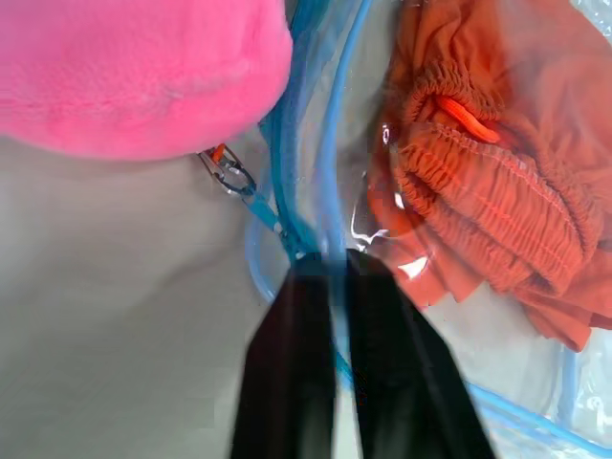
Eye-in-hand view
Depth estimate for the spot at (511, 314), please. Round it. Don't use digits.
seven inches
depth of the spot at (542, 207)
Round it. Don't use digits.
six inches
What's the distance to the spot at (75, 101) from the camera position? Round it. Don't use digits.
three inches
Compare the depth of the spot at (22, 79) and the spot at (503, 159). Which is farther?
the spot at (503, 159)
